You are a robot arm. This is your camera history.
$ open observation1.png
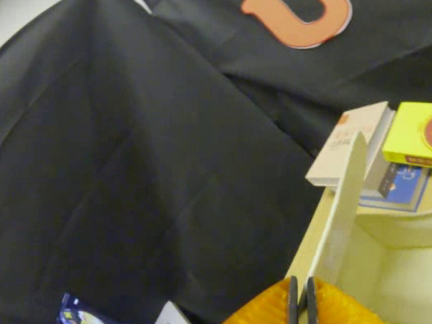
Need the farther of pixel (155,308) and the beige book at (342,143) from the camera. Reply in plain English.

Of pixel (155,308) and the beige book at (342,143), the one with the larger depth is pixel (155,308).

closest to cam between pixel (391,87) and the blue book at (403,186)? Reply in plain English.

Pixel (391,87) and the blue book at (403,186) differ in depth, and the closer of them is the blue book at (403,186).

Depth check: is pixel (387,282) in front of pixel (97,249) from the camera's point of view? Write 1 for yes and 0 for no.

1

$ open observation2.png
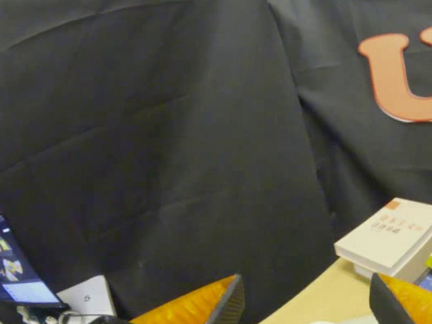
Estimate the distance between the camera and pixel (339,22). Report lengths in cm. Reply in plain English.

The estimated depth of pixel (339,22) from the camera is 70 cm.

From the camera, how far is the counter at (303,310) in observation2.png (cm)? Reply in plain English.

The picture puts the counter at (303,310) in observation2.png at a depth of 48 cm.

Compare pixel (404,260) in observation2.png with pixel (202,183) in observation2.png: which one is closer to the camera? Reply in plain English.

In the depth comparison of pixel (404,260) in observation2.png and pixel (202,183) in observation2.png, the closer one is pixel (404,260) in observation2.png.

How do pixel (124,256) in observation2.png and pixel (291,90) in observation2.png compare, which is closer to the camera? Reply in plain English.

Of pixel (124,256) in observation2.png and pixel (291,90) in observation2.png, nearest the camera position is pixel (124,256) in observation2.png.

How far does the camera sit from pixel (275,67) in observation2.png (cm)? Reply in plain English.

Pixel (275,67) in observation2.png lies at roughly 84 cm from the camera.

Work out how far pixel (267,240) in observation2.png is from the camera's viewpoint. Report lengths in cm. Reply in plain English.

The camera is separated from pixel (267,240) in observation2.png by 87 cm.

